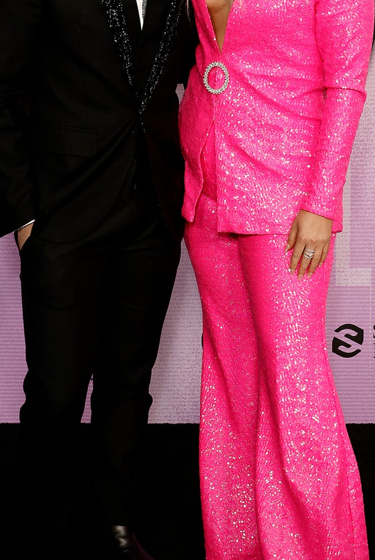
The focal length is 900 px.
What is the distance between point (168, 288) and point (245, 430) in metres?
0.40

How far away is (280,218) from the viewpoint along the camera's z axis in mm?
1898

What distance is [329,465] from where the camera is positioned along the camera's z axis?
6.24 feet

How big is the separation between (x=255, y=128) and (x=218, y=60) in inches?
7.1

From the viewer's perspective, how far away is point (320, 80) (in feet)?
6.27

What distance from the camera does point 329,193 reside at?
1.86 meters

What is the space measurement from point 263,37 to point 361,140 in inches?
51.3

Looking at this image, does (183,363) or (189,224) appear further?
(183,363)

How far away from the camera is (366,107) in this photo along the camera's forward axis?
307cm

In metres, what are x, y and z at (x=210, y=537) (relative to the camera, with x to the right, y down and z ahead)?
(0.06, 0.62, 2.21)

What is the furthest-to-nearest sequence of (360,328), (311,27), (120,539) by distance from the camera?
(360,328), (120,539), (311,27)

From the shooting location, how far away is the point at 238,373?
2.12m

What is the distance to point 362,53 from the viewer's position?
5.96 feet

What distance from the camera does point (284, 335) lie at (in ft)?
6.30

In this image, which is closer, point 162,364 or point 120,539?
point 120,539

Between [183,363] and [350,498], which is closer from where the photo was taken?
[350,498]

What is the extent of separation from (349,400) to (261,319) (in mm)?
1419

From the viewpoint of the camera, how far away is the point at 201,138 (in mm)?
1989

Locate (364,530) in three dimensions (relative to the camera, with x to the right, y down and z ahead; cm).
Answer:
(38, 54, 197)

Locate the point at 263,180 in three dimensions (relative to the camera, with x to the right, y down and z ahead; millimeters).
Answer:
(163, -212, 1911)

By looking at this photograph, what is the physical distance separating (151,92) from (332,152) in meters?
0.46

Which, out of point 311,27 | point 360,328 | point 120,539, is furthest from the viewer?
point 360,328

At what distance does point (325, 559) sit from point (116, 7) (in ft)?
4.18
